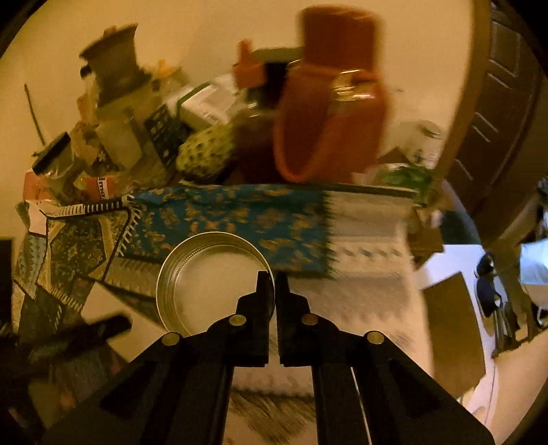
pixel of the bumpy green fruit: (x=205, y=150)
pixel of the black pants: Can't see any black pants
